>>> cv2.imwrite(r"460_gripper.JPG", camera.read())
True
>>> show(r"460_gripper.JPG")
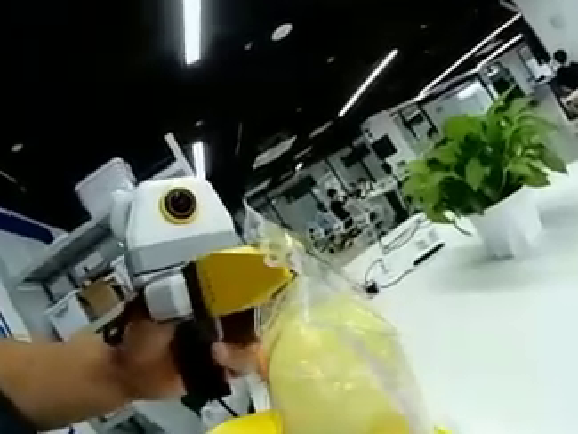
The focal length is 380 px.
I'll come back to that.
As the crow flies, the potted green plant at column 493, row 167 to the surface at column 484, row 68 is 521 centimetres.
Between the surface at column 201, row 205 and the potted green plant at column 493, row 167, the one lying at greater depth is the potted green plant at column 493, row 167.
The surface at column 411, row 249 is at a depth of 130 centimetres.
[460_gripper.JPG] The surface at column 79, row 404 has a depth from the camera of 26 centimetres.
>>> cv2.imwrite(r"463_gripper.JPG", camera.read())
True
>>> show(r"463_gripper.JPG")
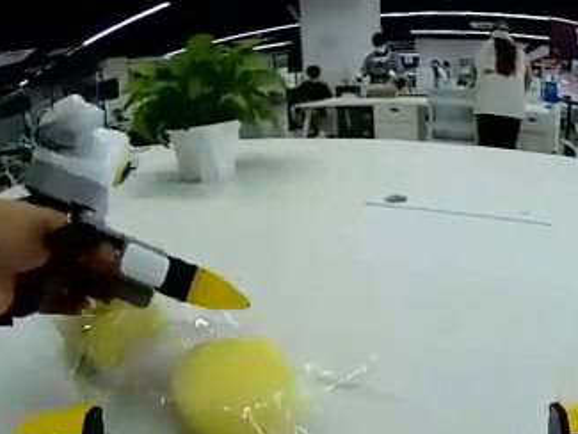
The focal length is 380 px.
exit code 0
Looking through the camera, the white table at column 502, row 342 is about 25 centimetres away.
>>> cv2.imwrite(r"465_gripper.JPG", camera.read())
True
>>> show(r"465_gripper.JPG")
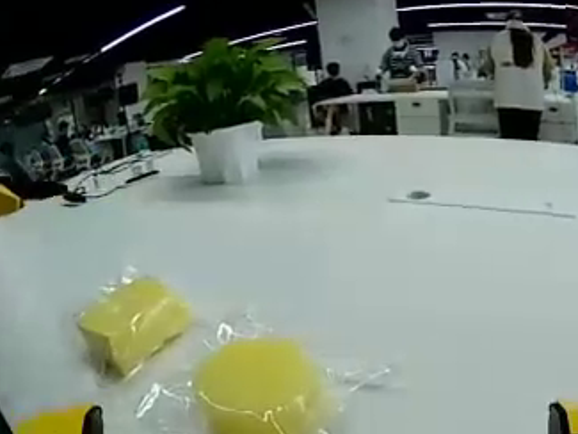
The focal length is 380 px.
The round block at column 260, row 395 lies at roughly 20 centimetres from the camera.
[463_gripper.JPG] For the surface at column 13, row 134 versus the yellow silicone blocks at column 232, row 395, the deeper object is the surface at column 13, row 134.
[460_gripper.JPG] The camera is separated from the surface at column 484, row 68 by 471 centimetres.
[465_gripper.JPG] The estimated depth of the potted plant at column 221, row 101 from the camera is 77 centimetres.
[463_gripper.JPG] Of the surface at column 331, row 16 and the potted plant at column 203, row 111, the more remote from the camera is the surface at column 331, row 16.
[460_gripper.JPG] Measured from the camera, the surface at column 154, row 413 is 116 centimetres away.
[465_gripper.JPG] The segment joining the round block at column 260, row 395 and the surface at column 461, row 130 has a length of 328 centimetres.
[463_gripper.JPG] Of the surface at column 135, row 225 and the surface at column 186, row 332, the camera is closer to the surface at column 186, row 332.
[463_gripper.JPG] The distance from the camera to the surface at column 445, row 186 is 65 centimetres.
